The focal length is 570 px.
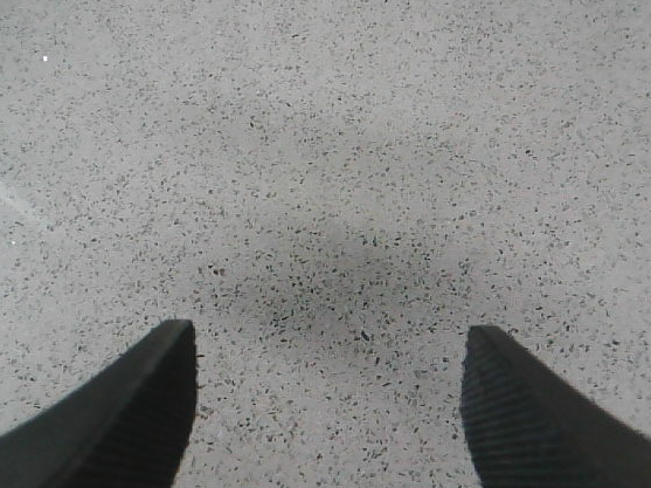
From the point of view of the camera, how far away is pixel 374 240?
0.306 m

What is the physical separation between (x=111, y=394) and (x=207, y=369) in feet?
0.686

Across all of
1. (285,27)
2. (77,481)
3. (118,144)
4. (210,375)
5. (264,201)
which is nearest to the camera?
(77,481)

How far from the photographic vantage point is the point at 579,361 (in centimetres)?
27.5

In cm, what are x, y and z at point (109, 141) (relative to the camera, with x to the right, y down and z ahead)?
(-12.9, -6.1, 34.4)

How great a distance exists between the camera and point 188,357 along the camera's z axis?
111mm

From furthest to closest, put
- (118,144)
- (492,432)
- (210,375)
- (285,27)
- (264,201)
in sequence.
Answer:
(285,27)
(118,144)
(264,201)
(210,375)
(492,432)

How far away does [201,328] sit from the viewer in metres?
0.296

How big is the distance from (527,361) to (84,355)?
25.4 centimetres

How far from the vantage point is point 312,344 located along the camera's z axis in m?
0.288

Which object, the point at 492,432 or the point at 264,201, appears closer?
the point at 492,432

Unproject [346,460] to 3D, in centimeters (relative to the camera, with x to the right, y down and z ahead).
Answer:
(1.0, 9.8, 26.7)

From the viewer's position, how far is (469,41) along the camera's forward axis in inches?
13.82

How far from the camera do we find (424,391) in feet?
0.903

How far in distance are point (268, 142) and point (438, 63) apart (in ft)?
0.376

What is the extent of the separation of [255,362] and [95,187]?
0.141 m

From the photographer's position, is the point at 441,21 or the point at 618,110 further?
the point at 441,21

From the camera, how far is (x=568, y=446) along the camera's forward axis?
74 millimetres

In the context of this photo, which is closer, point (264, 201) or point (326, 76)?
point (264, 201)

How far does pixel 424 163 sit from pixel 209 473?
0.193 metres

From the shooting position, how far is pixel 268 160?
33.1cm

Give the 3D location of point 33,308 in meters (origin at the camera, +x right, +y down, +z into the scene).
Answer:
(-0.154, 0.034, 0.308)

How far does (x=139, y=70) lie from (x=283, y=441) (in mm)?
241
